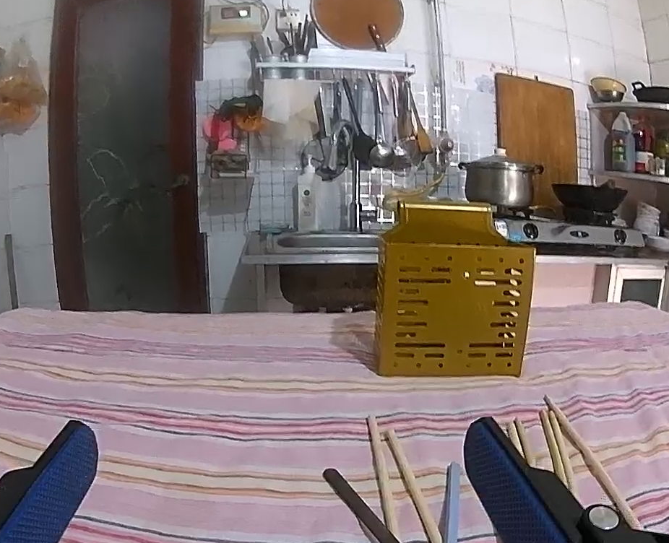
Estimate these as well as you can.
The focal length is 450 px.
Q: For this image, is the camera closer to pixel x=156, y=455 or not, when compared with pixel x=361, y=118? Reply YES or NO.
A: YES
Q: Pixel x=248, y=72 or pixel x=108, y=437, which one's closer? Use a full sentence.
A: Measured from the camera, the closer of pixel x=108, y=437 and pixel x=248, y=72 is pixel x=108, y=437.
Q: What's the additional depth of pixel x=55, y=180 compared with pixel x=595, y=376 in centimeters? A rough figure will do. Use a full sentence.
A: Taking pixel x=595, y=376 as the reference, pixel x=55, y=180 is farther away by 114 centimetres.
